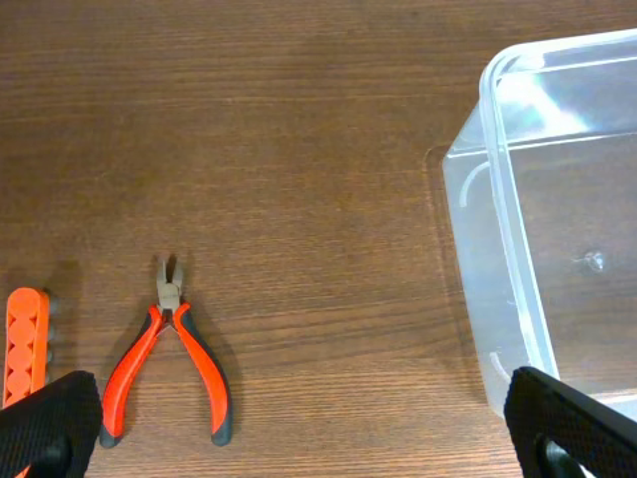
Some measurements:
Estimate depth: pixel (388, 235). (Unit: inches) ~10.7 inches
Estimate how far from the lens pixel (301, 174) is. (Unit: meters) ~0.279 meters
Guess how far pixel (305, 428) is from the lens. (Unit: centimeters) ~25.0 centimeters
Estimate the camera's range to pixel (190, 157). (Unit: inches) ~11.0 inches
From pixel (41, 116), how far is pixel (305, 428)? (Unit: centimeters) ~26.6 centimeters
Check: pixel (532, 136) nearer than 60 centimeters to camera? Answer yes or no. Yes
